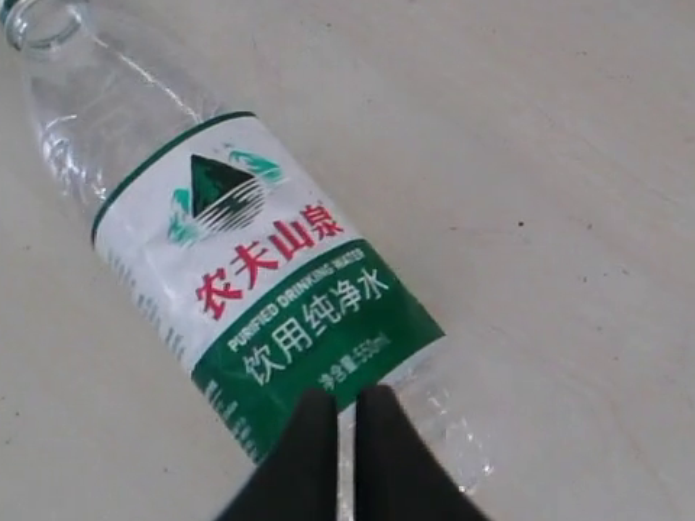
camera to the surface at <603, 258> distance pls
23.2 centimetres
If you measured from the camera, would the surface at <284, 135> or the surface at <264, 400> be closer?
the surface at <264, 400>
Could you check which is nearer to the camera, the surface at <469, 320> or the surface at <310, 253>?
the surface at <310, 253>
